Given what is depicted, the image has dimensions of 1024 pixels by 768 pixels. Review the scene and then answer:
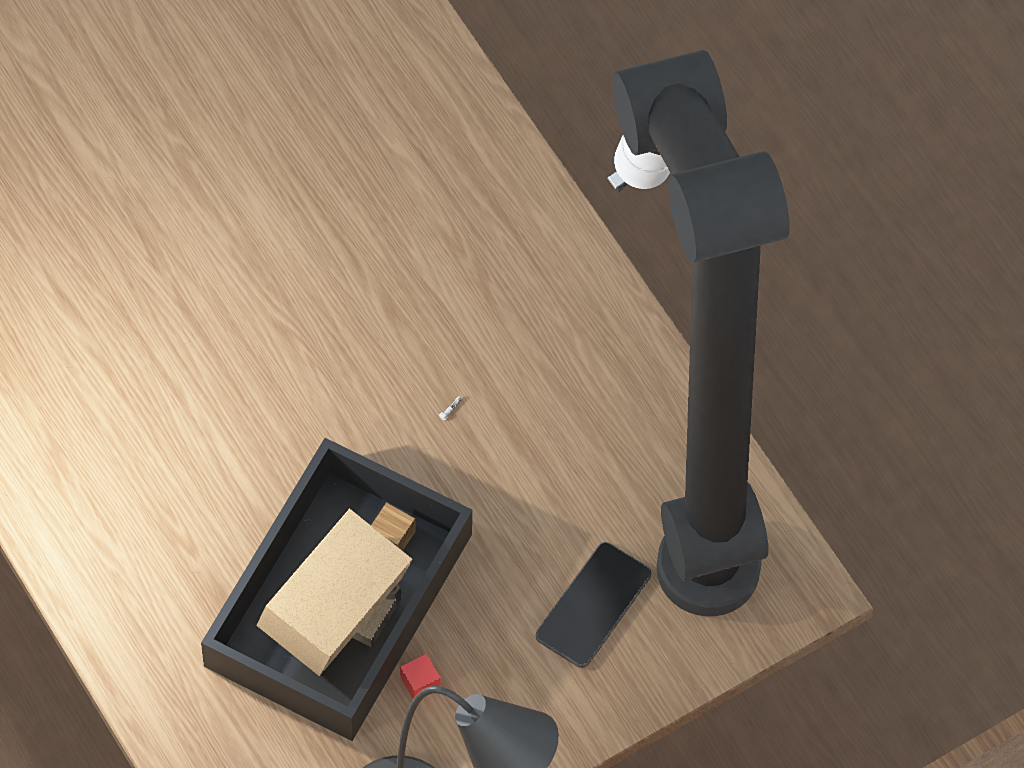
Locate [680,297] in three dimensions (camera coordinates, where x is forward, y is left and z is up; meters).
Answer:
(6.040, -0.245, 0.126)

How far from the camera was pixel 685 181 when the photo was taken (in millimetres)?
4294

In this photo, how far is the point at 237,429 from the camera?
16.545 ft

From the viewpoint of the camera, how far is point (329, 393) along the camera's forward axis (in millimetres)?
5067

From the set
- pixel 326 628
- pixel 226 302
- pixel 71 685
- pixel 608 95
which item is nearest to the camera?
pixel 326 628

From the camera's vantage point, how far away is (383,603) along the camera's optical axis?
4917mm

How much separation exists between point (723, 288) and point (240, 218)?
0.965m

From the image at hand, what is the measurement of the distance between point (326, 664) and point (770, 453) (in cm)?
127.9

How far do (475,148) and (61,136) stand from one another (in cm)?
52.0

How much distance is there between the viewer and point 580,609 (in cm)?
494.1

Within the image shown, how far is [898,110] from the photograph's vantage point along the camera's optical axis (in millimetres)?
6184

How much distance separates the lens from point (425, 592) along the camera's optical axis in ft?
16.006

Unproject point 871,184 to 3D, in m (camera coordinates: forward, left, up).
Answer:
(6.128, -0.531, 0.295)

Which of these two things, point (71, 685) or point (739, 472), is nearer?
point (739, 472)

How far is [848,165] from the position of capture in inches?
241.79

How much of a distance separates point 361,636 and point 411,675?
0.081 m

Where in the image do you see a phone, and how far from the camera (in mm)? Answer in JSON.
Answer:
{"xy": [593, 604], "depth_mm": 4944}

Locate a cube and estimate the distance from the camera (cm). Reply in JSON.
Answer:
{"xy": [395, 525], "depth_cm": 494.5}
